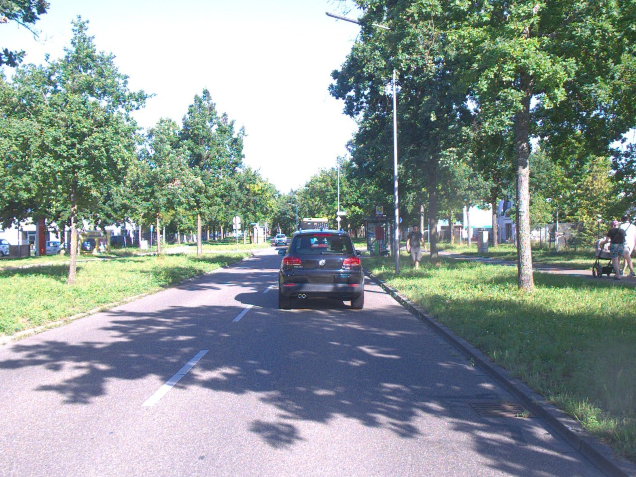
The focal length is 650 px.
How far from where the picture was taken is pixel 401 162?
82.4 feet

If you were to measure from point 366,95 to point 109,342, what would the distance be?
1950 centimetres

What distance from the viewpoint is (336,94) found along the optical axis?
2771cm

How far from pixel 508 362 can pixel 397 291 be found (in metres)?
10.2

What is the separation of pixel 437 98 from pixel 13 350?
17.1 meters

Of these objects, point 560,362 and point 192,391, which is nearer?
point 192,391

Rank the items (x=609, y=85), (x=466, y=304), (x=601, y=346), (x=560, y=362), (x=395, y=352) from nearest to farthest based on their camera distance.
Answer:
(x=560, y=362)
(x=601, y=346)
(x=395, y=352)
(x=466, y=304)
(x=609, y=85)

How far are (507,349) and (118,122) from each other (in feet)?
53.3

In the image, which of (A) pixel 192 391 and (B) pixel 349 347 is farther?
(B) pixel 349 347

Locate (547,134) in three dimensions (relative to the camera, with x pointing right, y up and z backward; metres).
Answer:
(6.03, 2.60, -16.98)

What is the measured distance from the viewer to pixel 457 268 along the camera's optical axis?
24689 mm

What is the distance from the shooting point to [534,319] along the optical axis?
1043 centimetres

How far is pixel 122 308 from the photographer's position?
1550cm

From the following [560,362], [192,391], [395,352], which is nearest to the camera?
[192,391]

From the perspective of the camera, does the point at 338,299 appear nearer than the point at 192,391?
No

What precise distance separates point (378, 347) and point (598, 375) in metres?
3.65

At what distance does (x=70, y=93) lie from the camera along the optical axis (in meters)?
21.1

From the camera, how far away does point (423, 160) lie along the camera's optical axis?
24.9 metres

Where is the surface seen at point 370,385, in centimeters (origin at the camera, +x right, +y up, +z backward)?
(57, -150, -702)

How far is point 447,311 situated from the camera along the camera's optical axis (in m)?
11.6

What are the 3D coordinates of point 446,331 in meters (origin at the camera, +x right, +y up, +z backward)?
(2.05, -1.41, -10.32)

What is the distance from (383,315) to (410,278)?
22.2 ft

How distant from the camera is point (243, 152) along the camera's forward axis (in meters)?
45.7
